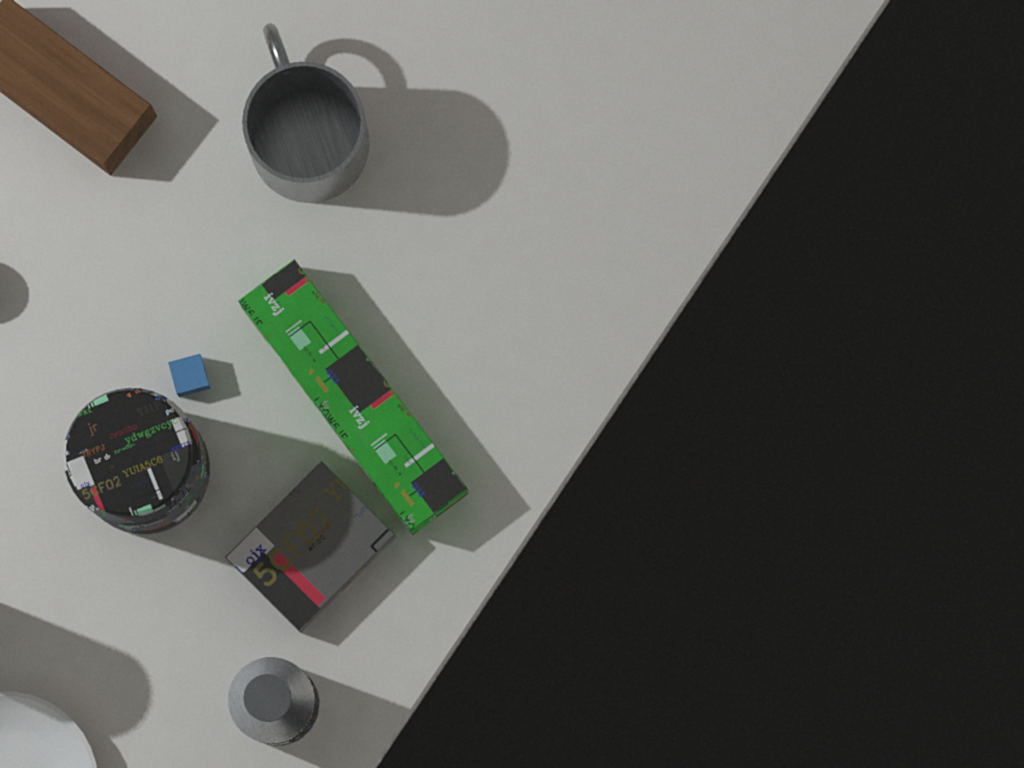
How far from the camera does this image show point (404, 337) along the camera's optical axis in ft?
9.211

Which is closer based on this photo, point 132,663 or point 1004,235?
point 132,663

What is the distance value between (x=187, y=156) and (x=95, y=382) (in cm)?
16.5

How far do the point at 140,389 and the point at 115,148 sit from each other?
0.589 ft

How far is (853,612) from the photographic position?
11.965 feet

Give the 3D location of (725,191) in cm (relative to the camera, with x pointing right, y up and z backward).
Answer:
(14.4, 13.0, -281.8)

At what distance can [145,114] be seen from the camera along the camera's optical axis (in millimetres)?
2781

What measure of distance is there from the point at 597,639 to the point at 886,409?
0.324 metres

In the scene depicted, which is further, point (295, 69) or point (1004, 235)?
point (1004, 235)

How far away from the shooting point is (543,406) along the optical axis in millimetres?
2802

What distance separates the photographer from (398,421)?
9.062ft

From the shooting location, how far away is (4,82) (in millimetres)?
2779

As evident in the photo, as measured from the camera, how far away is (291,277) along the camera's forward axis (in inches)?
109.14

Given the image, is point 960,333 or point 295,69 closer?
point 295,69

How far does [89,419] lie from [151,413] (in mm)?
40

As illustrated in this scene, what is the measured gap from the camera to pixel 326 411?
2.763 meters

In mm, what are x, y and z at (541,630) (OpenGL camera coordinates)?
(26, -215, -3645)
